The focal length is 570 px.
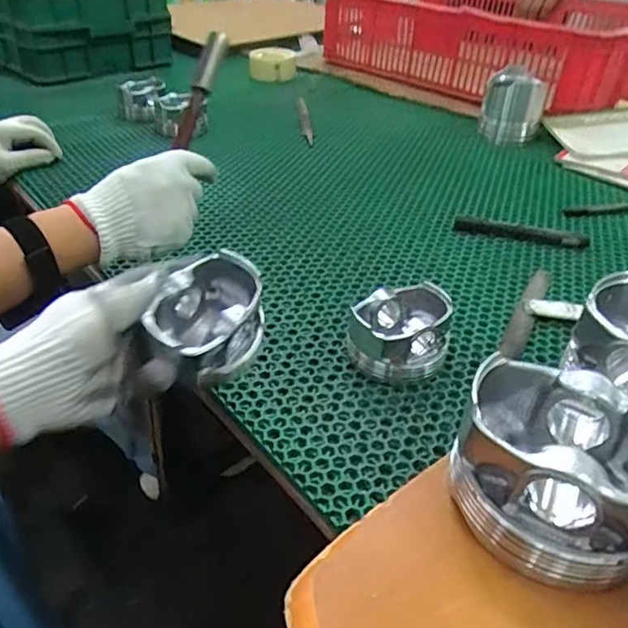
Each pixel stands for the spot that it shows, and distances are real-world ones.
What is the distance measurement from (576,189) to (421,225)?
0.251 meters

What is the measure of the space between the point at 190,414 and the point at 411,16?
0.823 m

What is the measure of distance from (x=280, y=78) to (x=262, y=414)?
2.867 feet

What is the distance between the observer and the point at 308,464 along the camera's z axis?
39.0 cm

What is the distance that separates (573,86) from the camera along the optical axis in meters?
0.914

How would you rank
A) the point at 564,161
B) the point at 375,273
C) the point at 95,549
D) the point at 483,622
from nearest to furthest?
the point at 483,622 < the point at 375,273 < the point at 564,161 < the point at 95,549

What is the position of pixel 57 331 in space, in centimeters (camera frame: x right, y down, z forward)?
(-15.1, 1.0, 32.6)

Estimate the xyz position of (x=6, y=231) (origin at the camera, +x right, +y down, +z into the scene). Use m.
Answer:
(-0.245, -0.065, 0.437)

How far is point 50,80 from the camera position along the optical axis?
3.307 feet

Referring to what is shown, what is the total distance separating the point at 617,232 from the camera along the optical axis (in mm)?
679

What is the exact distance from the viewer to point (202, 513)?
110.3 centimetres

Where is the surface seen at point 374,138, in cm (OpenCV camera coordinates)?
(9.6, -27.8, 89.8)

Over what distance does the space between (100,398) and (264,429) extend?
11.9cm

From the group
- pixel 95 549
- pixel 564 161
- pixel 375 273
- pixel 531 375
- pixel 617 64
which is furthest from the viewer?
pixel 95 549

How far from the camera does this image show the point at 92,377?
343mm

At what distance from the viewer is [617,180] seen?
30.74 inches

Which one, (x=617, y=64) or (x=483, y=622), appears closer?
(x=483, y=622)

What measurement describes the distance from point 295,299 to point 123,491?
0.810 meters

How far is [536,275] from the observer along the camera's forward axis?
1.928 feet

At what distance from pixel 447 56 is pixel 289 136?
0.377 meters

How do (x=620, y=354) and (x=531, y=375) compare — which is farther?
(x=620, y=354)

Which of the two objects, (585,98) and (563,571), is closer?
(563,571)

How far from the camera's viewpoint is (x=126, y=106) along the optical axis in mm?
855
